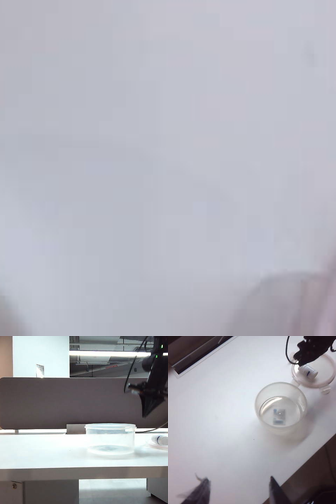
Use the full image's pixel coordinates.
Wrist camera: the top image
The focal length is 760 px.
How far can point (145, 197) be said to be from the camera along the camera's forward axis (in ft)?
0.664

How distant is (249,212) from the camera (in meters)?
0.196

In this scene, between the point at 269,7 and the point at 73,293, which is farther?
the point at 73,293

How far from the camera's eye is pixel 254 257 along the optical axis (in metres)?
0.196

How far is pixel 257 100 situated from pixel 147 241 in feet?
0.156

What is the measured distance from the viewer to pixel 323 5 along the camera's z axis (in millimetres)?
186

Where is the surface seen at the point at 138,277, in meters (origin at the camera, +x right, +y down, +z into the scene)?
(-0.008, 0.030, 0.205)

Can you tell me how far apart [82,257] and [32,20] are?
0.064 metres

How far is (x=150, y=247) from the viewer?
0.668 feet

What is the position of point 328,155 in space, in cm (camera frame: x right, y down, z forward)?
(4.0, -0.3, 18.9)

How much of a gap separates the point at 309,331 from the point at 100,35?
0.093 meters

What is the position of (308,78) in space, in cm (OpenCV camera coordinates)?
(3.4, -2.2, 18.8)

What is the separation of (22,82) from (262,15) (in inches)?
2.61

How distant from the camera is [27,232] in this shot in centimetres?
21.2

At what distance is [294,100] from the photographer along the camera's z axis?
0.190 m

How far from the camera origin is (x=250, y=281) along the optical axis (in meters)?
0.197

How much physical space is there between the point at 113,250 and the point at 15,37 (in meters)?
0.062

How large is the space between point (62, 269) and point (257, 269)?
0.178 feet

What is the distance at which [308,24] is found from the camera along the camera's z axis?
0.187m
